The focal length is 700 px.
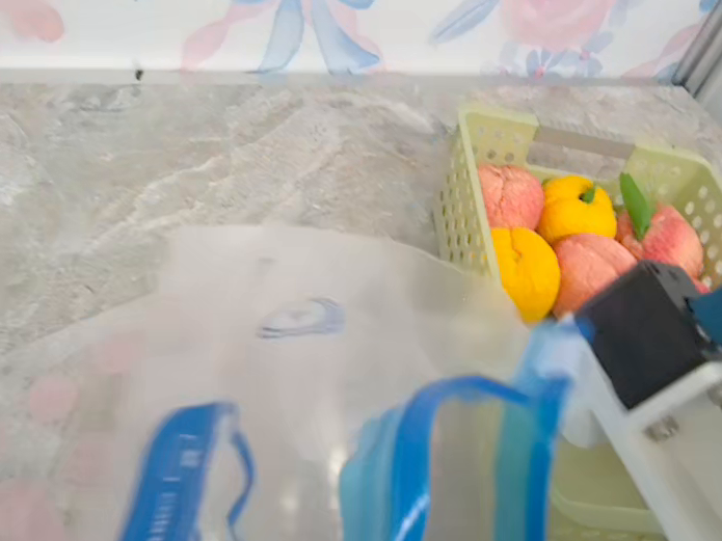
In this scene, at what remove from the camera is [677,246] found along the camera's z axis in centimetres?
49.0

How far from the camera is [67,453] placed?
0.343 meters

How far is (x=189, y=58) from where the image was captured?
59.4 cm

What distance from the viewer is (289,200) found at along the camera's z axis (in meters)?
0.504

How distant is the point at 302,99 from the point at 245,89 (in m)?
0.048

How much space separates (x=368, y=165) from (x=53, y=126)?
23.0 cm

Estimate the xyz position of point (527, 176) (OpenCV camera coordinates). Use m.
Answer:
(0.117, -0.062, 0.492)

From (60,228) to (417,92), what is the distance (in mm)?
340

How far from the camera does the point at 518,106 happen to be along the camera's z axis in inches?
26.31

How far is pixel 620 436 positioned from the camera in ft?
0.572

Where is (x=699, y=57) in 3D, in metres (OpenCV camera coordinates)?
(0.396, -0.232, 0.814)

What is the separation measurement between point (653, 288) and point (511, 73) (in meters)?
0.610

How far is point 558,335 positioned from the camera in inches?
7.51

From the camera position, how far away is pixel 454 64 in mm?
708

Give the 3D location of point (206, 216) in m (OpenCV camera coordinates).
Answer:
(-0.104, -0.033, 0.472)

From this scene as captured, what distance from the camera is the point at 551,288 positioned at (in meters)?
0.443
